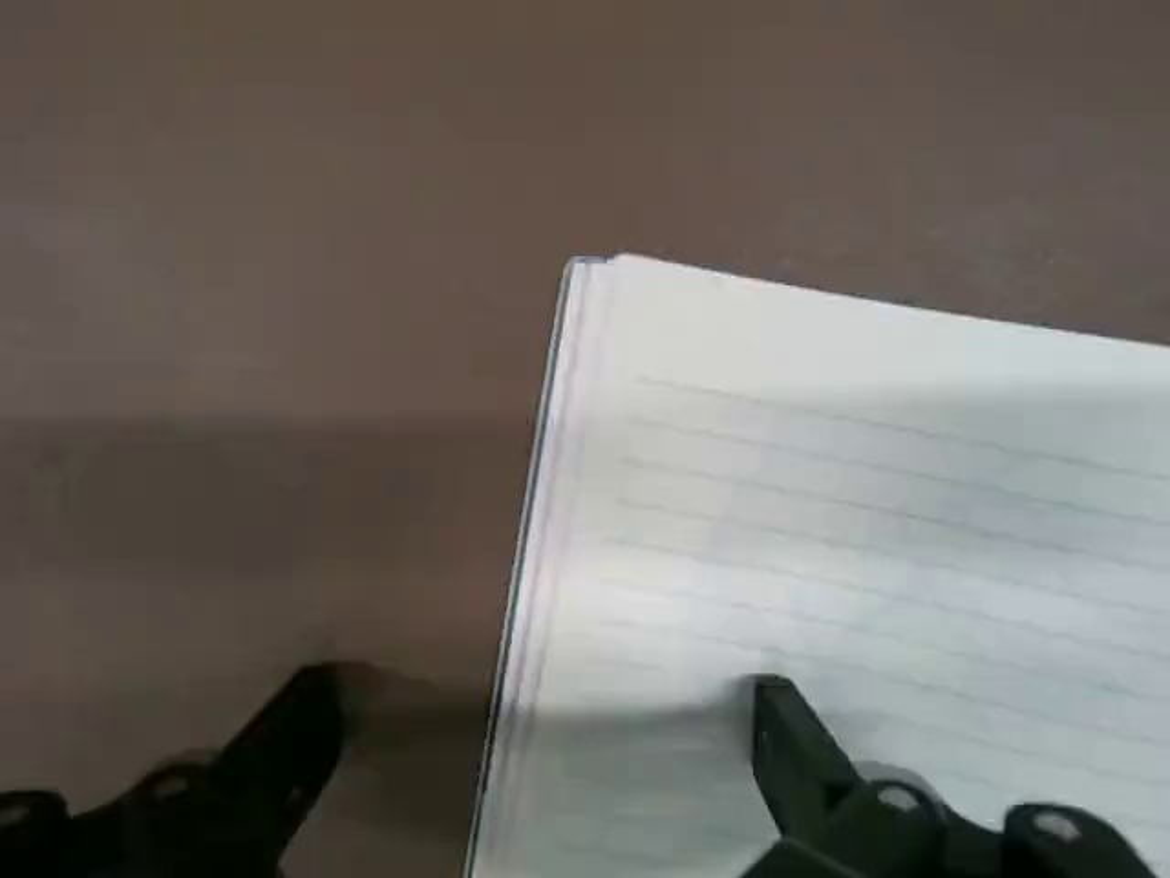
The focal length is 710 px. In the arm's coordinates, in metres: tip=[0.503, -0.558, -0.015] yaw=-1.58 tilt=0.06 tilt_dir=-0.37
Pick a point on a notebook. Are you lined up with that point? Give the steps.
Notebook: pixel (891, 507)
Where the gripper would land: (550, 679)
Gap right in the image ≈ 0.067 m
Gap up in the image ≈ 0.041 m
Image right, in the arm's axes = (cos(yaw), sin(yaw)) = (cos(-1.58), sin(-1.58)) = (-0.009, -1.000)
Image up, in the arm's axes = (-sin(yaw), cos(yaw)) = (1.000, -0.009)
Move = gap right × image right + gap up × image up = 0.067 × (-0.009, -1.000) + 0.041 × (1.000, -0.009) = (0.040, -0.067) m
New position = tip + move = (0.503, -0.558) + (0.040, -0.067) = (0.543, -0.625) m
Length of the move = √(0.040² + (-0.067)²) = 0.078 m
Lined up (within 0.02 m)? 0.078 ≥ 0.02, so no
